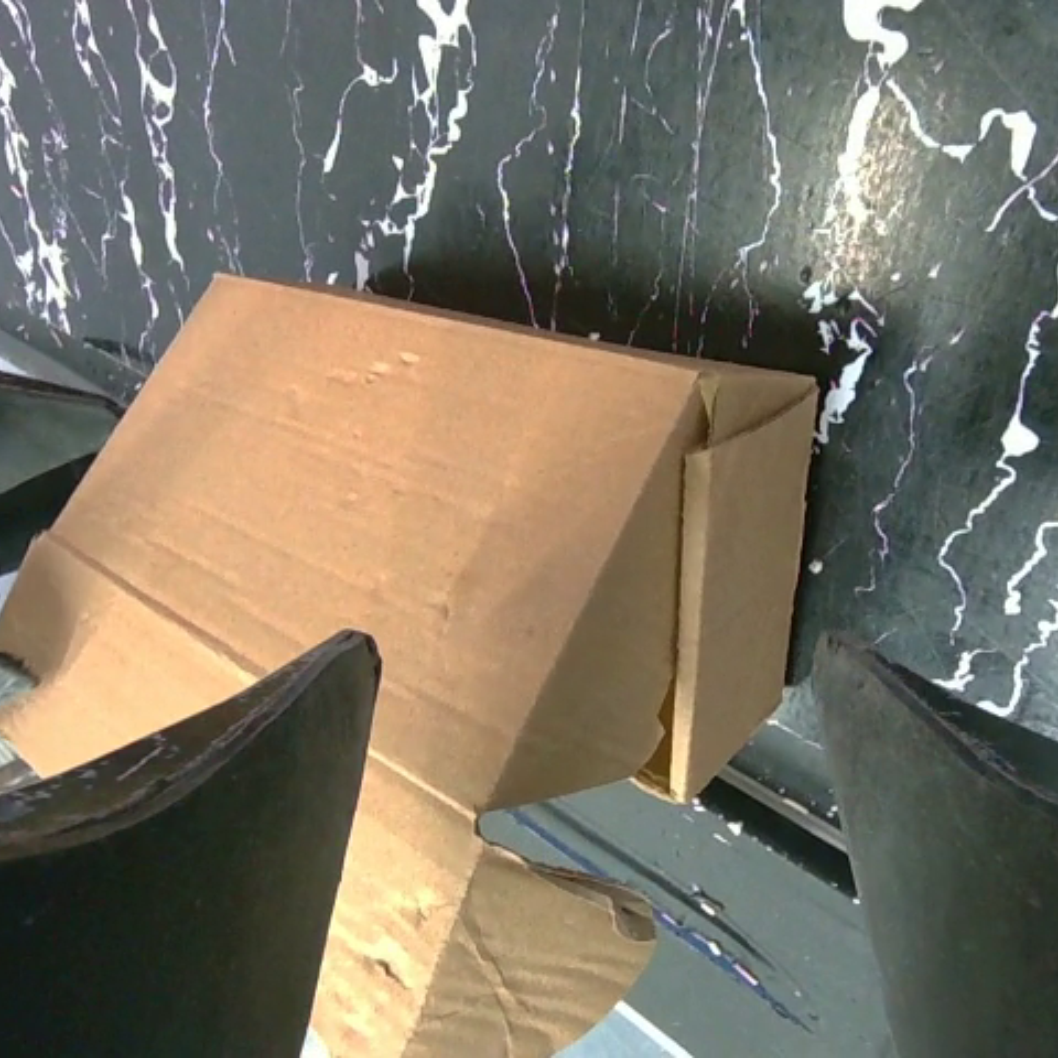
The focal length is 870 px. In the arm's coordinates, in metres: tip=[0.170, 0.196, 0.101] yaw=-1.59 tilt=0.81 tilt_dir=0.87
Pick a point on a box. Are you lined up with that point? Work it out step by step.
Box: pixel (552, 519)
Going straight down, the gripper lands at: (732, 568)
Offset right in the picture ~ -0.022 m
Offset up in the picture ~ 0.016 m
Picture right, in the arm's axes = (cos(yaw), sin(yaw)) = (cos(-1.59), sin(-1.59)) = (-0.019, -1.000)
Picture up, in the arm's axes = (-sin(yaw), cos(yaw)) = (1.000, -0.019)
Move = offset right * picture right + offset up * picture up = -0.022 * (-0.019, -1.000) + 0.016 * (1.000, -0.019) = (0.016, 0.022) m
New position = tip + move = (0.170, 0.196) + (0.016, 0.022) = (0.186, 0.218) m
Distance to move = sqrt(0.016**2 + 0.022**2) = 0.027 m
Lined up (within 0.02 m)? 0.027 >= 0.02, so no
